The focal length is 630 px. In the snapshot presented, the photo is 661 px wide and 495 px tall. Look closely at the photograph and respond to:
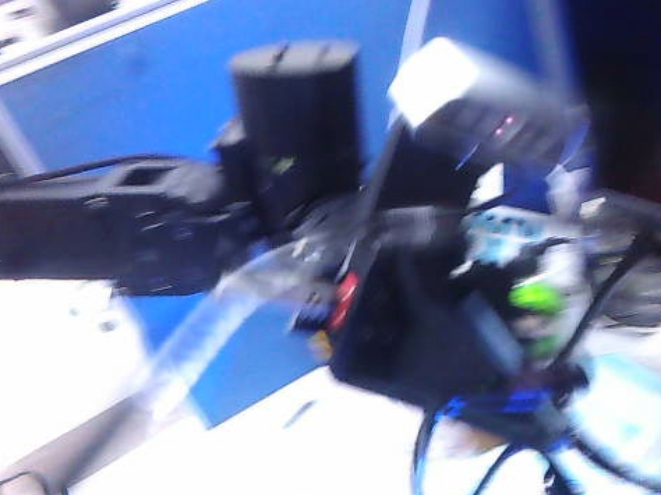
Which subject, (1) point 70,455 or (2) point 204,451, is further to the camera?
(1) point 70,455

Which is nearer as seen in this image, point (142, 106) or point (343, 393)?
point (142, 106)

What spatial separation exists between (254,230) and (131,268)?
64mm

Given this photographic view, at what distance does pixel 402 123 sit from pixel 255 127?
3.49 inches

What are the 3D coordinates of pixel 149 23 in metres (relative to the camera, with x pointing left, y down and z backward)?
(0.164, -0.205, -0.597)

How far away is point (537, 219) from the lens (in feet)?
2.345

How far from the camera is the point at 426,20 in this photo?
661 mm

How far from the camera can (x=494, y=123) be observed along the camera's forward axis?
0.732 feet

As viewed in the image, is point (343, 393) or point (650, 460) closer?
point (650, 460)

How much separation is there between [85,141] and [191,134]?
9.7cm

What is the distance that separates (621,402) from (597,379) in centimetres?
3.4

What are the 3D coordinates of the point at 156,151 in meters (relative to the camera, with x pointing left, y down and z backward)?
(0.169, -0.094, -0.633)

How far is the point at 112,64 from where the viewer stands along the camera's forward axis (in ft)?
1.967

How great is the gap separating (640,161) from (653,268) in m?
0.164

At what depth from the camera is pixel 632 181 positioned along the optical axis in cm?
51.6

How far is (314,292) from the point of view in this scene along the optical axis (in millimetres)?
234

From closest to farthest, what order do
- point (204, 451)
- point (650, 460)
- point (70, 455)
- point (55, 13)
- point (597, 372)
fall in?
point (650, 460) < point (597, 372) < point (204, 451) < point (70, 455) < point (55, 13)

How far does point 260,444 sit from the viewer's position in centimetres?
71.3

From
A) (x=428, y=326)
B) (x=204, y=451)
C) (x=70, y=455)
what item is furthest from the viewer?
(x=70, y=455)

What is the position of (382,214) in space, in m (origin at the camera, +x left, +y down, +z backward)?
(-0.020, -0.013, -0.247)

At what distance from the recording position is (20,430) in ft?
7.020

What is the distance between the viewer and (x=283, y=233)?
1.010 feet

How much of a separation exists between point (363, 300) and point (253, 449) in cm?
53.4
